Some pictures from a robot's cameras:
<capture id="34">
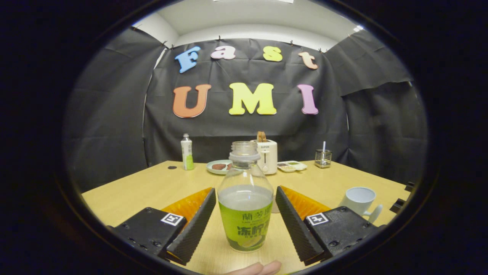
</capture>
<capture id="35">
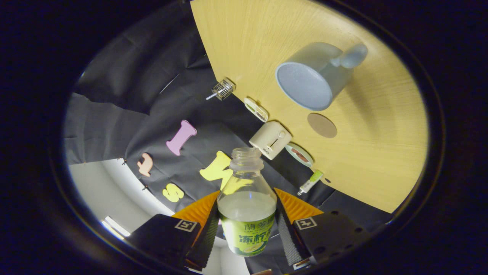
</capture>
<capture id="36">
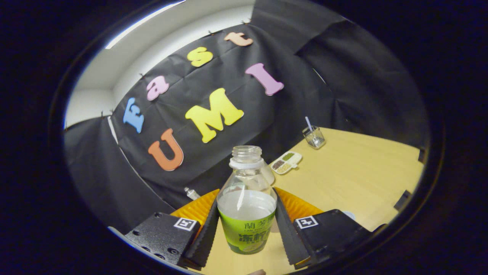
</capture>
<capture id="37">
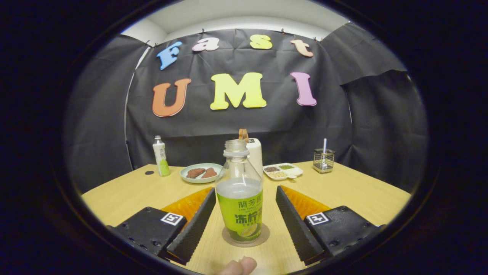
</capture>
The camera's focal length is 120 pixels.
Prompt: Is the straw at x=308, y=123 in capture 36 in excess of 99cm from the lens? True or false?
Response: false

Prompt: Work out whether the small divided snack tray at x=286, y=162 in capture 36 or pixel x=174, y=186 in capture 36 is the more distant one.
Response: pixel x=174, y=186 in capture 36

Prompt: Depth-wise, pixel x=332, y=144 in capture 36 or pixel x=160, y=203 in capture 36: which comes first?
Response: pixel x=332, y=144 in capture 36

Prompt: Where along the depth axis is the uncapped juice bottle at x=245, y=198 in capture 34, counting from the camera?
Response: 10.7cm

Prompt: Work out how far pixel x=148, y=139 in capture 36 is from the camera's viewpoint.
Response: 78.7cm

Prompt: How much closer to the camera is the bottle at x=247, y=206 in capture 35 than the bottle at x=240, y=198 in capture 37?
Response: 3.4cm

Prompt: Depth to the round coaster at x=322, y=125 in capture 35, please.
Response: 32.0cm

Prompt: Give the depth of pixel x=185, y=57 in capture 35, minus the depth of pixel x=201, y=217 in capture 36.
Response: 55.9cm

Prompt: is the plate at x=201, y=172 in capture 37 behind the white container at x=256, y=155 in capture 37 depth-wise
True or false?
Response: true

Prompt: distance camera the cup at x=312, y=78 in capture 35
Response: 9.9cm

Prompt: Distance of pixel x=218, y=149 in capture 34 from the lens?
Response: 83.9cm

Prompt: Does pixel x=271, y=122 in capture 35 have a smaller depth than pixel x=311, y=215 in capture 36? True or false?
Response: false

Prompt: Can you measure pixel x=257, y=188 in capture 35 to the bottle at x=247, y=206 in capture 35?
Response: 2.1cm

